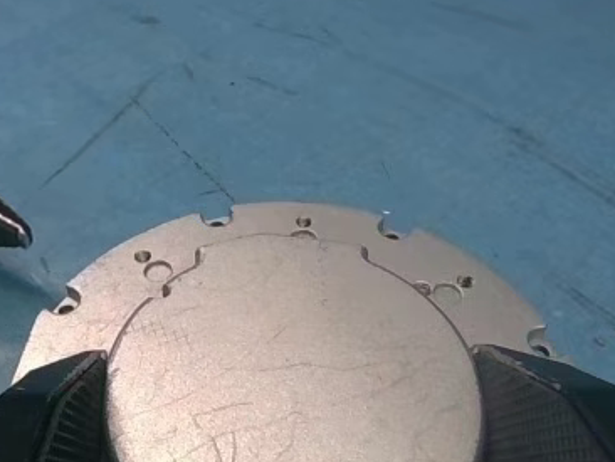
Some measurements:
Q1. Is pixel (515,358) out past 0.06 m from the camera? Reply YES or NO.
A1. YES

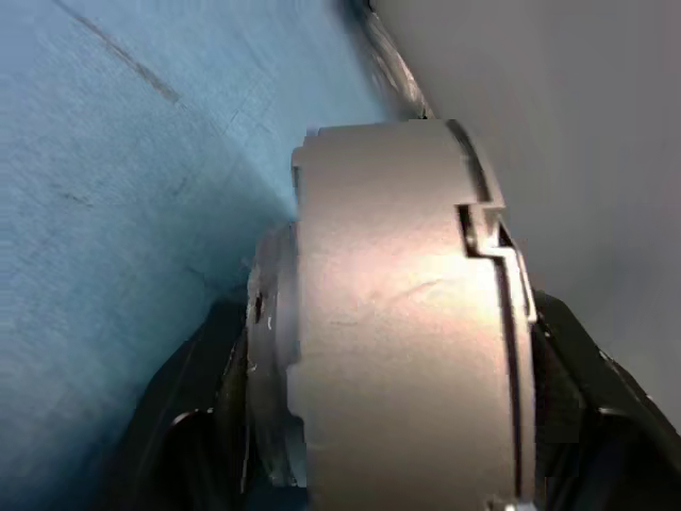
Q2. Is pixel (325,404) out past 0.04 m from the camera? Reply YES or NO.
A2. YES

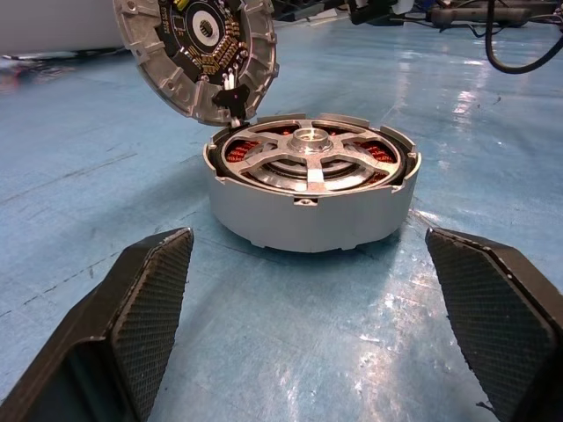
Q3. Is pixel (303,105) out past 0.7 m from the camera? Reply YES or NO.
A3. NO

